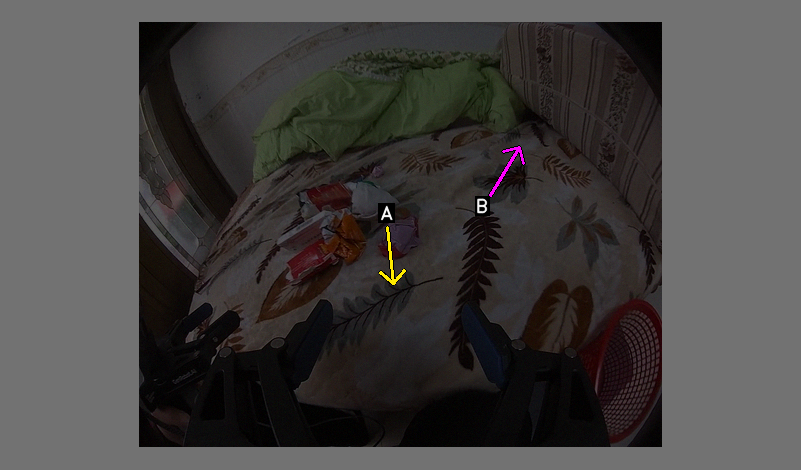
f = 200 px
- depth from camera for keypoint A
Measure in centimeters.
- 26 centimetres
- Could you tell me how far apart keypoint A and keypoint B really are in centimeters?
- 48 centimetres
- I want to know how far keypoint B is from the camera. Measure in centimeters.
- 41 centimetres
